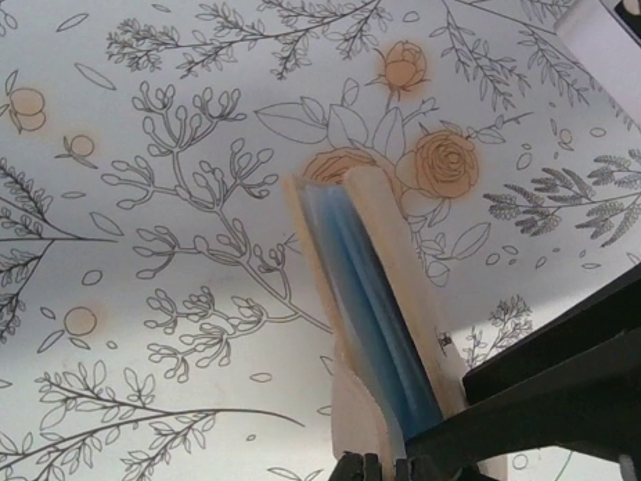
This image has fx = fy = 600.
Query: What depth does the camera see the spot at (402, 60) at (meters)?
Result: 0.227 m
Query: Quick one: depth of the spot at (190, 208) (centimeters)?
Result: 20.2 cm
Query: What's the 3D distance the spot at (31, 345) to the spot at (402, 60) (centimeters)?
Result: 15.9 cm
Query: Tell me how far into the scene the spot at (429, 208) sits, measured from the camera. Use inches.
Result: 8.7 in
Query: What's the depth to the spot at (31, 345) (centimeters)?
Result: 18.6 cm
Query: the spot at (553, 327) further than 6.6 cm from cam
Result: Yes
